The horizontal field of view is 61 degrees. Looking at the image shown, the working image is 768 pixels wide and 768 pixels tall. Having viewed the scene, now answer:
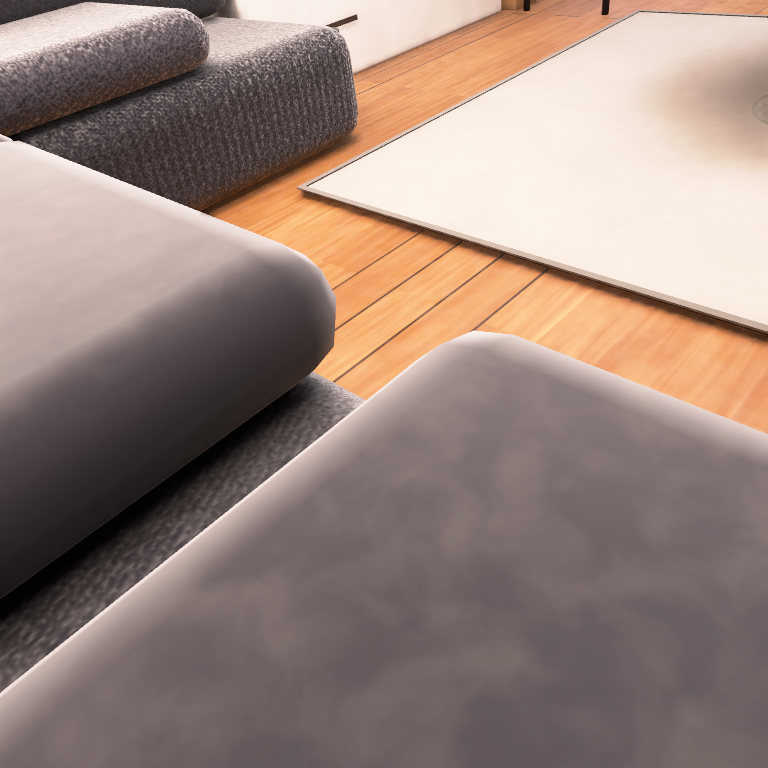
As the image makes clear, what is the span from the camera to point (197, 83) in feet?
6.045

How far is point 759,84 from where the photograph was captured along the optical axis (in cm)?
220.9

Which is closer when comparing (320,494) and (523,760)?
(523,760)

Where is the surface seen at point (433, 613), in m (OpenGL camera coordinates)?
(0.024, -0.113, -0.319)

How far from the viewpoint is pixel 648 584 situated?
0.317m

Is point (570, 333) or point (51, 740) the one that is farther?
point (570, 333)

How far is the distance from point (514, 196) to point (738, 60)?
4.374 feet

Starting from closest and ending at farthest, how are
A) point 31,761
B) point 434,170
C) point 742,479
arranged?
point 31,761 → point 742,479 → point 434,170

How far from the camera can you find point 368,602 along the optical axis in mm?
328

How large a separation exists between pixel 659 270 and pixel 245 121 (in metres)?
1.271

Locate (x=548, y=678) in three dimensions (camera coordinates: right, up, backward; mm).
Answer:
(73, -131, -289)

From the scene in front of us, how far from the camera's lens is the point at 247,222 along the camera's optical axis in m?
1.939

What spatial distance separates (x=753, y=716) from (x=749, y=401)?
1002mm

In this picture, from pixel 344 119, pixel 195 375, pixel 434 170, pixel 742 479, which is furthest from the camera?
pixel 344 119

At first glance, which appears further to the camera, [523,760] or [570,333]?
[570,333]

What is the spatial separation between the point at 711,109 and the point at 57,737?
2.408 meters

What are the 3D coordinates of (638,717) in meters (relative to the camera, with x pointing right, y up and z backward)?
(0.107, -0.140, -0.272)

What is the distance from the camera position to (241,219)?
1960 millimetres

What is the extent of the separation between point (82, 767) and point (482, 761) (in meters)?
0.174

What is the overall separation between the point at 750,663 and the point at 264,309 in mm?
464

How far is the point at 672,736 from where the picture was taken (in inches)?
10.43

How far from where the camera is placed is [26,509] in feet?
1.604

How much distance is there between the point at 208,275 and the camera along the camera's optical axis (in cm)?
61.0
